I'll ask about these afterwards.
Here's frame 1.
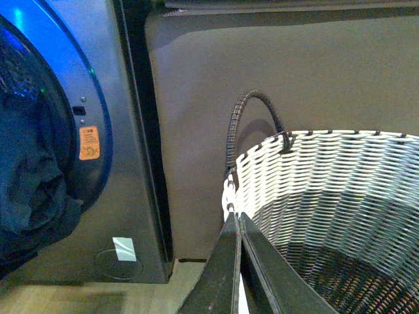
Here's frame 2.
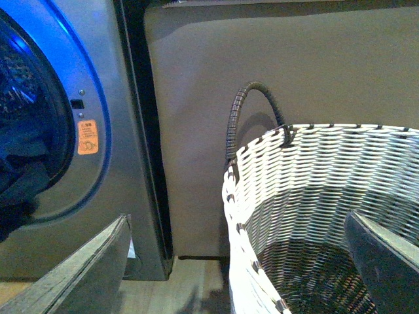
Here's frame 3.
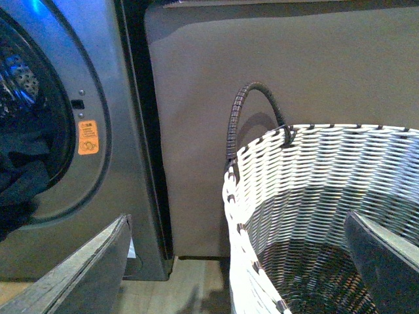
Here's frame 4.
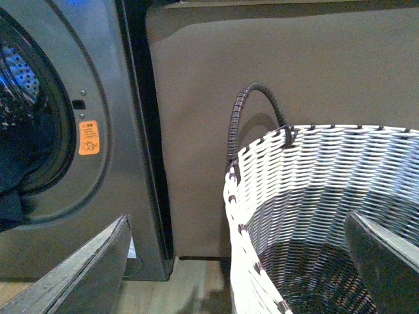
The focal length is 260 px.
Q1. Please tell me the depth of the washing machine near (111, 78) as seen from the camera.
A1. approx. 37.5 cm

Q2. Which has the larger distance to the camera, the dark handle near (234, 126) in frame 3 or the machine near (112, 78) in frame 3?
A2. the machine

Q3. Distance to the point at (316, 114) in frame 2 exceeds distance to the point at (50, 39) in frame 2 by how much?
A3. approx. 6.4 cm

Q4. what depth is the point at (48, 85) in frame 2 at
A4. approx. 39.0 cm

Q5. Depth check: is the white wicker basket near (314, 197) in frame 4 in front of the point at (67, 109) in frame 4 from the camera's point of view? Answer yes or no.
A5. no

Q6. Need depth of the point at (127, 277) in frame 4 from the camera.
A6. approx. 62.8 cm

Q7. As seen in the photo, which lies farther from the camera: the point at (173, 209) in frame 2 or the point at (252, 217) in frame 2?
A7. the point at (173, 209) in frame 2

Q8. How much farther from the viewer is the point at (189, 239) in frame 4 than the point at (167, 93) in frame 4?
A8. approx. 17.8 cm

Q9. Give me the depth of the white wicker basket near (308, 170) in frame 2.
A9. approx. 45.4 cm

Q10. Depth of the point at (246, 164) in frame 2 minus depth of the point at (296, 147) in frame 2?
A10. approx. -7.4 cm

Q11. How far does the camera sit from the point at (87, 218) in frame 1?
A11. approx. 52.3 cm

